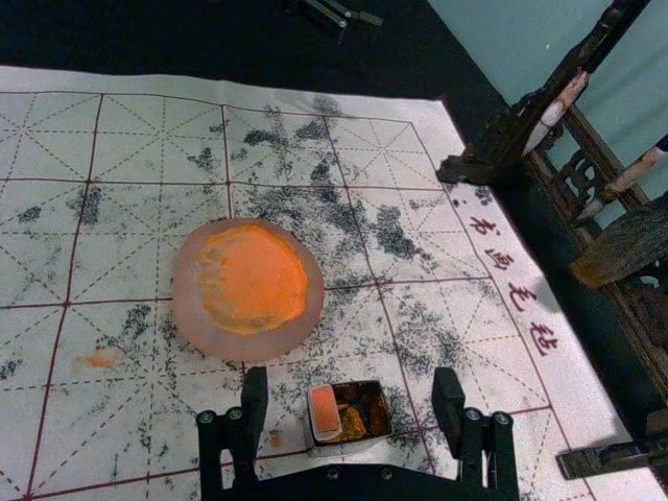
- pixel x=144, y=329 depth beyond pixel x=132, y=427: 3.1 centimeters
- pixel x=564, y=33 depth beyond pixel x=295, y=158: 7.7 centimeters
- pixel x=174, y=80 depth beyond pixel x=523, y=390: 11.0 centimeters
- pixel x=457, y=237 depth estimate: 34.9 centimeters
- estimated 3D distance, pixel x=457, y=237 to pixel x=295, y=158: 15.5 centimeters
- distance from pixel x=564, y=33 to pixel x=174, y=80: 40.7 centimeters
